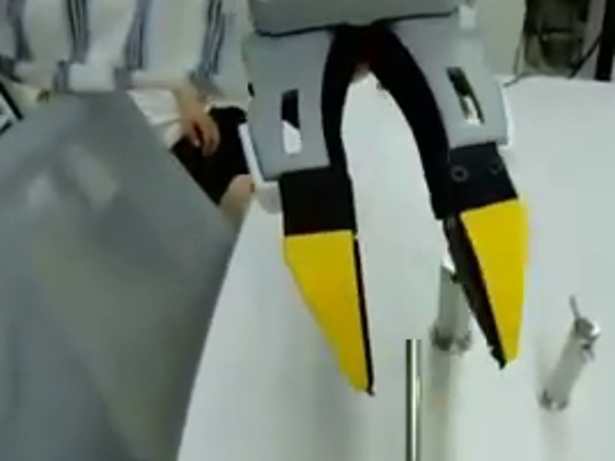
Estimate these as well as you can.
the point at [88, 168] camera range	27.9 cm
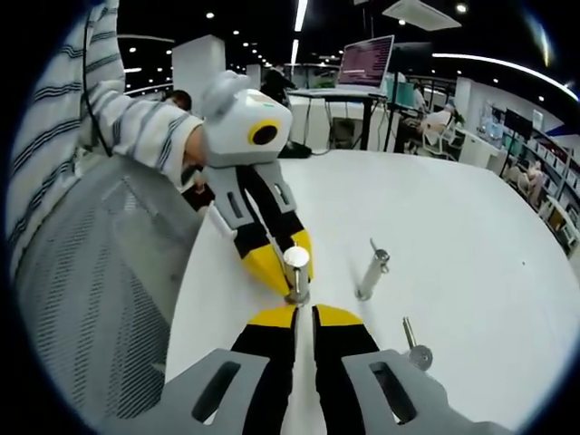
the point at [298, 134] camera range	200.3 cm
